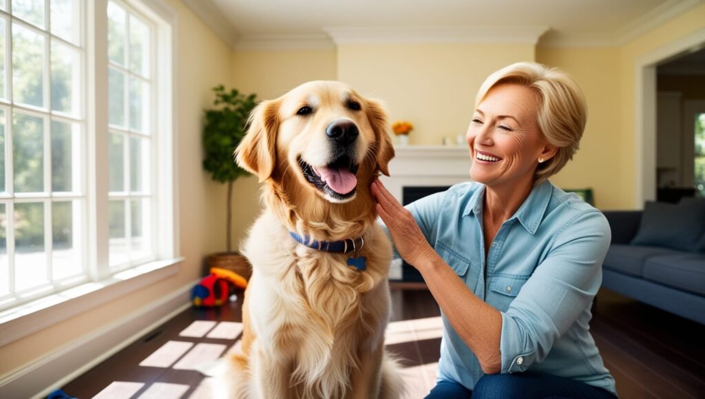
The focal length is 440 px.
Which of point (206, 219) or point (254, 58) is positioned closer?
point (206, 219)

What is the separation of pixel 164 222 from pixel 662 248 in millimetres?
4064

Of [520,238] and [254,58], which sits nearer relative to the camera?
[520,238]

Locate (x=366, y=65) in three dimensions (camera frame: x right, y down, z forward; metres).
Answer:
(0.16, -1.55, 5.02)

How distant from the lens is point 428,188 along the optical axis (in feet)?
16.1

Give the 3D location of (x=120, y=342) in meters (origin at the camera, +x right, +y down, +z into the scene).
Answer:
(-1.41, 0.86, 2.64)

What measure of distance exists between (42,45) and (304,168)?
5.86 feet

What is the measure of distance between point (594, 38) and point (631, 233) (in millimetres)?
2588

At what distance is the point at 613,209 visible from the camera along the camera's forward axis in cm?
546

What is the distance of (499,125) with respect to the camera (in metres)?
1.24

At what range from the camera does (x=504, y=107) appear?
1233 millimetres

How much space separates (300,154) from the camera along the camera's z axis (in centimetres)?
128

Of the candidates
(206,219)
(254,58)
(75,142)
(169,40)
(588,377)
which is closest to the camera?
(588,377)

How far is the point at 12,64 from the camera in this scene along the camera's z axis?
1.95 m

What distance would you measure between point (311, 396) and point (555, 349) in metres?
0.70

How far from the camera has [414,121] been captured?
505cm

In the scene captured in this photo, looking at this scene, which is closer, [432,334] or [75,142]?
[75,142]

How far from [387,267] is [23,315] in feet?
5.39

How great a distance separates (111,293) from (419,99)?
374 cm

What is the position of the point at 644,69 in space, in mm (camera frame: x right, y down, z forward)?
(3348, -1494, 5000)

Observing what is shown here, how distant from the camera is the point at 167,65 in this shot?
346 centimetres

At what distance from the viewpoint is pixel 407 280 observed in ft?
15.4

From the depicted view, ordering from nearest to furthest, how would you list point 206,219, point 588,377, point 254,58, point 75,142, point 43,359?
point 588,377, point 43,359, point 75,142, point 206,219, point 254,58
